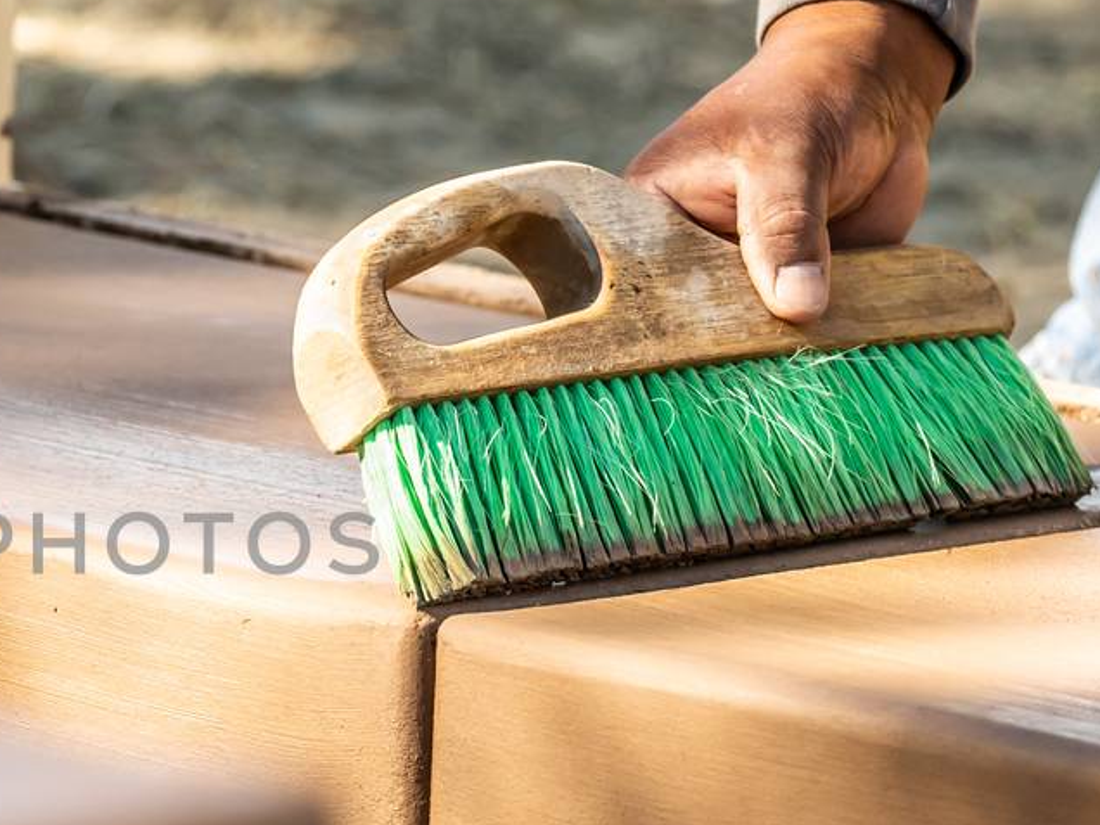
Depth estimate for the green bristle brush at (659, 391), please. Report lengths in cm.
about 212.4 cm
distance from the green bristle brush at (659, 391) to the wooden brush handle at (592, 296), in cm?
about 4.8 cm
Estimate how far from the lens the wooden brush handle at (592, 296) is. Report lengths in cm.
about 214.6 cm
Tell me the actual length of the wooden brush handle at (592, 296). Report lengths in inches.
about 10.1 in
